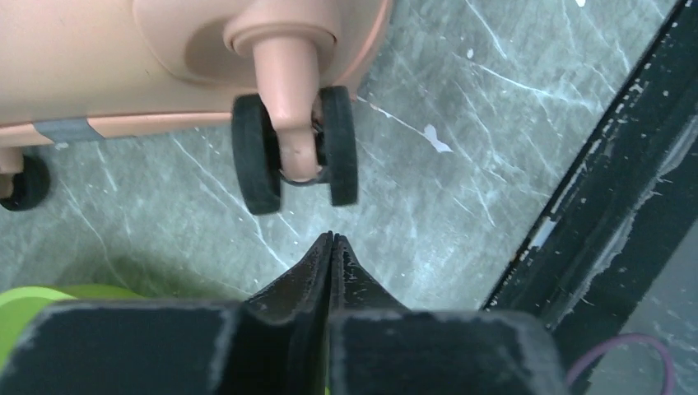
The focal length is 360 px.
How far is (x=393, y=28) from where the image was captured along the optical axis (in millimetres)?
322

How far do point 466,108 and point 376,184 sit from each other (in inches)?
4.27

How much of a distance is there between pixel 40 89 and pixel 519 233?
0.360 meters

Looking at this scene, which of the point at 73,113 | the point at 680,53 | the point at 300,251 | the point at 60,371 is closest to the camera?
the point at 60,371

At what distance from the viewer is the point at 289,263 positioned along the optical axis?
4.18 inches

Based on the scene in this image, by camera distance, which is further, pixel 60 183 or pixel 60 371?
pixel 60 183

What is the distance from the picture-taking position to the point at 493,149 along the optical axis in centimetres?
32.9

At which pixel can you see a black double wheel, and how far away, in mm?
(259,152), 137 mm

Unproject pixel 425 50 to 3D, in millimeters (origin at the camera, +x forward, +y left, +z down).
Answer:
(323, -70, -136)

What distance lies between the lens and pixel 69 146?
0.343 metres

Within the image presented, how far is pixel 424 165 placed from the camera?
1.091 ft

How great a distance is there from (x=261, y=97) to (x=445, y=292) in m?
0.276

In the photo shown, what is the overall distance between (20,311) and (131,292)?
79mm

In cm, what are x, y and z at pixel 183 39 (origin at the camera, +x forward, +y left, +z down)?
(12.9, 6.0, -5.9)

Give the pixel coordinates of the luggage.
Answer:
(123, 58)

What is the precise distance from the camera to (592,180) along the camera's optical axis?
0.327m

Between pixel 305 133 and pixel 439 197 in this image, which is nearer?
pixel 305 133

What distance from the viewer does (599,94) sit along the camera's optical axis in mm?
321

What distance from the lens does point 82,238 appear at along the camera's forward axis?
1.150 feet
